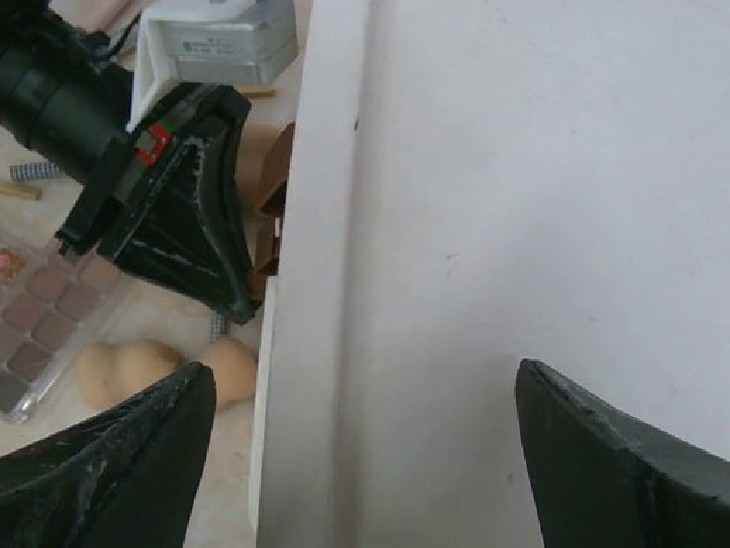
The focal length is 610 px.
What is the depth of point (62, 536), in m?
0.076
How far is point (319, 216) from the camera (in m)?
0.147
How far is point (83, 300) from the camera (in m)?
0.370
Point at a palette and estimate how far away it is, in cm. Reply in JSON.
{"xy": [4, 371], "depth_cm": 35.2}
